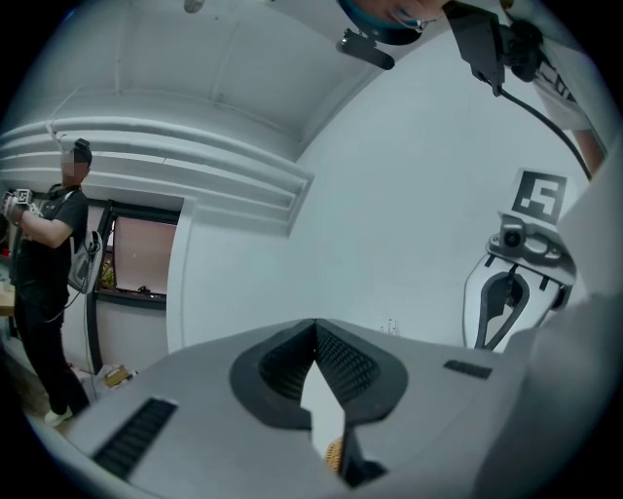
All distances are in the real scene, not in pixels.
Based on this photo, what's the distance between the point at column 374, row 129 and the point at column 328, row 277?
They're about 97.7cm apart.
Which is at a greater distance from the camera, the point at column 176, row 221 or the point at column 313, row 123?
The point at column 313, row 123 is further away.
Please report the distance between the lens and the point at column 377, row 215.
Roughly 68.0cm from the viewpoint.
Could you estimate how far the point at column 260, row 243 is from the camera?
Around 128.3cm.
what is distance of the point at column 328, row 277 to the camera
89.7cm, roughly.
camera distance: the point at column 277, row 223 less than the point at column 374, row 129? (Y/N)
N
